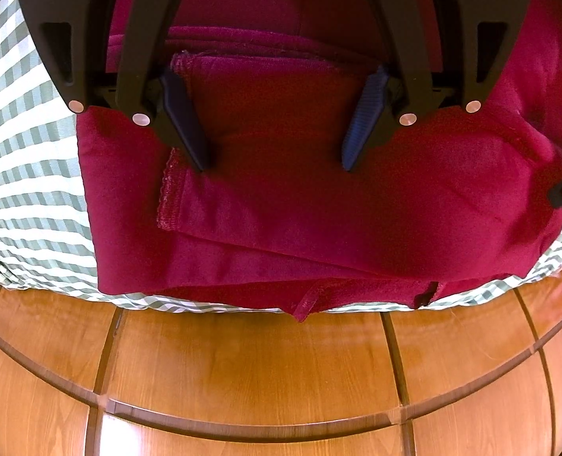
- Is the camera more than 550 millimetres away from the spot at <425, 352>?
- no
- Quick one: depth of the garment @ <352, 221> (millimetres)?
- 131 millimetres
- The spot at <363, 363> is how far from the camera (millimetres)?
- 270 millimetres
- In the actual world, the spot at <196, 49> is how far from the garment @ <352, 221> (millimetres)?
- 115 millimetres
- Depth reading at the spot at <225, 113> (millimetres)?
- 94 millimetres
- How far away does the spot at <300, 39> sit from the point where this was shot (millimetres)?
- 79 millimetres
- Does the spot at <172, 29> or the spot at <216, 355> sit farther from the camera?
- the spot at <216, 355>
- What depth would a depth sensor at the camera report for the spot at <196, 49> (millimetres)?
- 75 millimetres
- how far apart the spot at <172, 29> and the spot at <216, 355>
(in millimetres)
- 314 millimetres
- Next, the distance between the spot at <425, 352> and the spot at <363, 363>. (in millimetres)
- 103 millimetres
